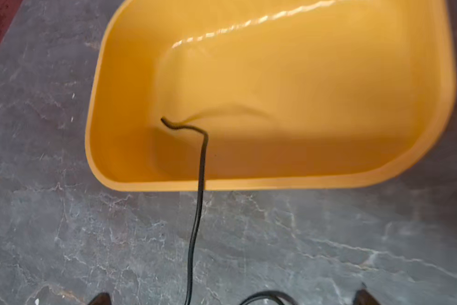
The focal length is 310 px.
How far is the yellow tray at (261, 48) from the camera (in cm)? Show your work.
Real span ~ 24.9 cm
Edge pixels: (99, 54), (451, 42)
Span in pixels = sqrt((451 - 99)**2 + (54 - 42)**2) = 352 px
Depth = focal length * real span / span in pixels = 310 * 24.9 / 352 = 21.9 cm
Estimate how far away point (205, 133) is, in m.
0.27
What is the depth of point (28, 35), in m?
0.47
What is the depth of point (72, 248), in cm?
31.3
